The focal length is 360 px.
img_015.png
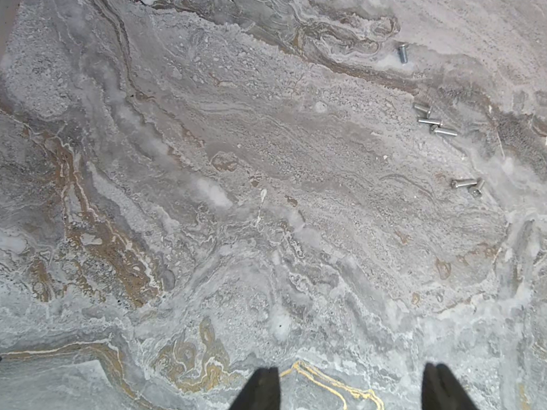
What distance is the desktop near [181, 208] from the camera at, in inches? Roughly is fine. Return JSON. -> {"answer_in": 12}
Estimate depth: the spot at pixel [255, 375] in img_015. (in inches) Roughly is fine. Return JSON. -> {"answer_in": 4}
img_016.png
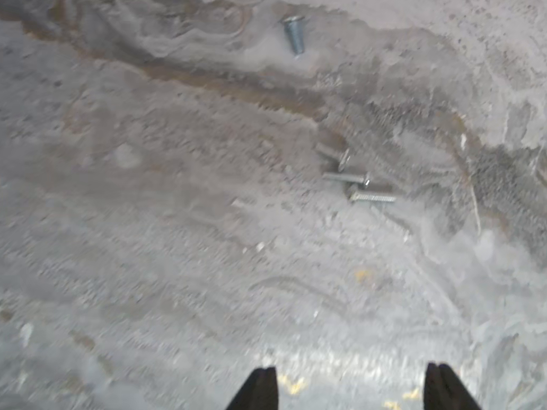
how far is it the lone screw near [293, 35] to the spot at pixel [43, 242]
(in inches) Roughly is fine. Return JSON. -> {"answer_in": 5}
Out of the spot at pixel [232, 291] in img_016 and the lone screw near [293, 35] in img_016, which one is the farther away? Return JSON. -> {"answer": "spot at pixel [232, 291] in img_016"}
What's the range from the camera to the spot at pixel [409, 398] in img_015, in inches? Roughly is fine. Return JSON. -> {"answer_in": 11}
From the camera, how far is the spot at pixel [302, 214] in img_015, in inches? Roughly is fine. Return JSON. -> {"answer_in": 12}
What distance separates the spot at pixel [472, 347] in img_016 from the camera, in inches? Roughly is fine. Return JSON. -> {"answer_in": 7}
